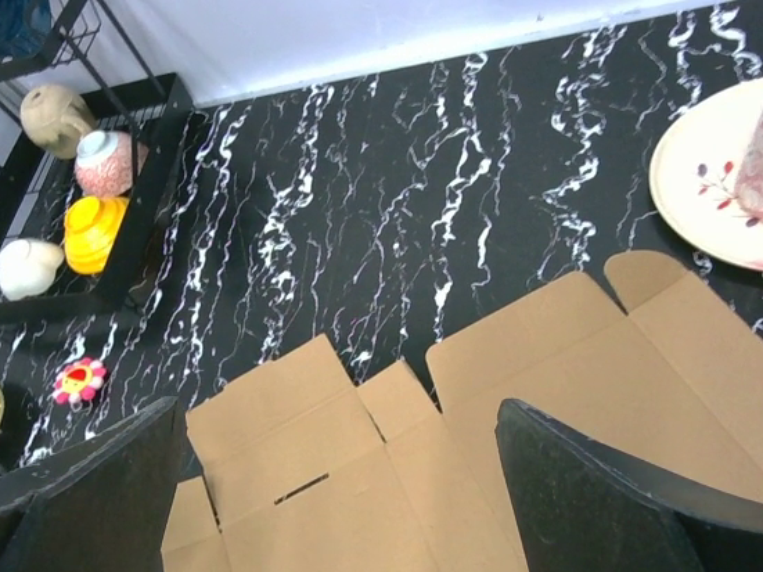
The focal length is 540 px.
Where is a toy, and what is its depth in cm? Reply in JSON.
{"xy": [79, 381], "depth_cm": 65.4}
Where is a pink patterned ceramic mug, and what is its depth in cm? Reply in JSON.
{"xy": [759, 180], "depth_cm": 41.7}
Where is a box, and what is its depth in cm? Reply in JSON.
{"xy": [346, 533], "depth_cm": 47.0}
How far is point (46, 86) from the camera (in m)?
0.819
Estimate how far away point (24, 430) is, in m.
0.680
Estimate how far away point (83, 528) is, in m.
0.091
